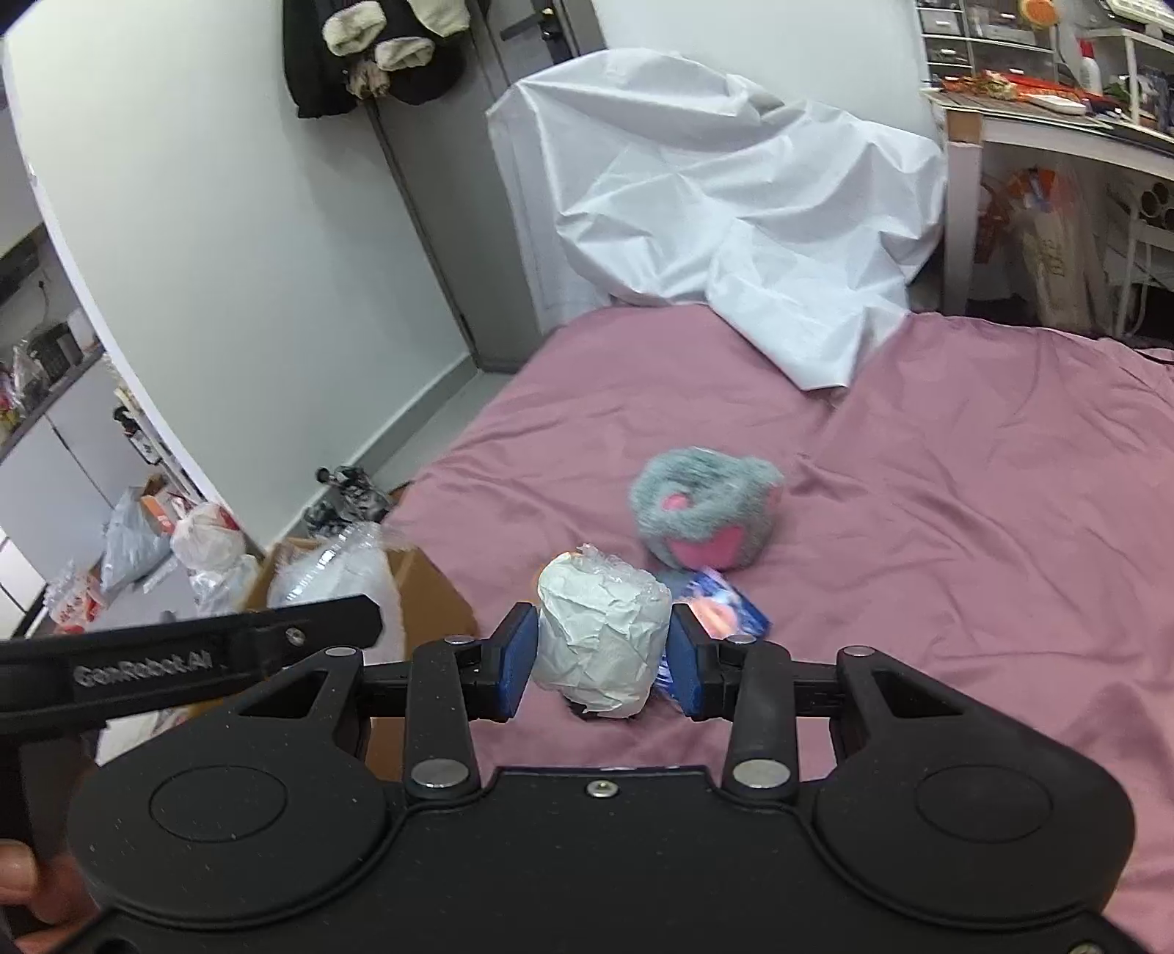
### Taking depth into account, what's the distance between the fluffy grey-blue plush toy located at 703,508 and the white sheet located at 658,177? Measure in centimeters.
Close to 58.8 cm.

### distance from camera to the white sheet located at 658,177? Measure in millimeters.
That's 694 mm.

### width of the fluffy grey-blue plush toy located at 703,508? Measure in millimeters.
I'd put it at 93 mm.

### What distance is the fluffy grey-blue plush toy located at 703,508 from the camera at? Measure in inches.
Estimated at 12.5 in.

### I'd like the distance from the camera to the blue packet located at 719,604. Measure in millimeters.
Depth: 295 mm.

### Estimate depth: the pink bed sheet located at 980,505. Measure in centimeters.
I'd estimate 30.5 cm.

